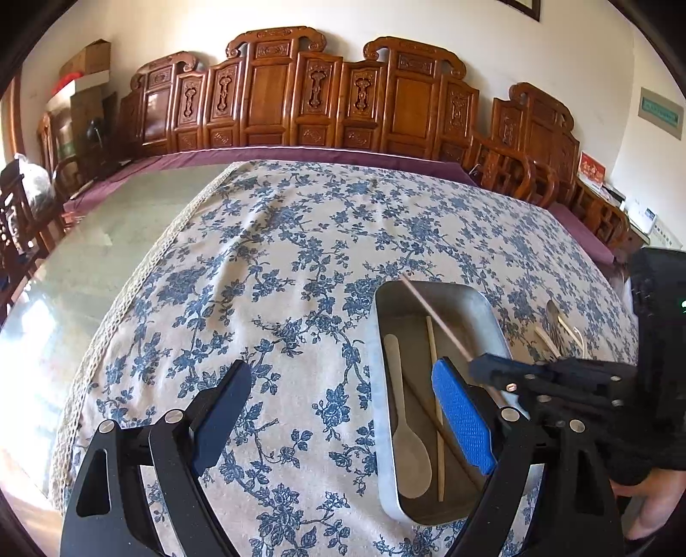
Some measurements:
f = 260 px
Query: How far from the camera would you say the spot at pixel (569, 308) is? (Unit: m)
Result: 0.328
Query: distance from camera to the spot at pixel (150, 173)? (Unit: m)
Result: 0.584
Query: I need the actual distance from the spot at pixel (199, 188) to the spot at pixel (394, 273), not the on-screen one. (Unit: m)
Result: 0.459
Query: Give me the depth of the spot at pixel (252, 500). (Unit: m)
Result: 0.144
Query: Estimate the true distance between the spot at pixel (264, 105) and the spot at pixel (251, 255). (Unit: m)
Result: 1.144
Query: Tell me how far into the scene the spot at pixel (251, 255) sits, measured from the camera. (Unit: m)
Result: 0.339
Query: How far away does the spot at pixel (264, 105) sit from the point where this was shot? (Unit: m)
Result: 1.027
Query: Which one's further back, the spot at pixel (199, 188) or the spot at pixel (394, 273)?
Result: spot at pixel (199, 188)
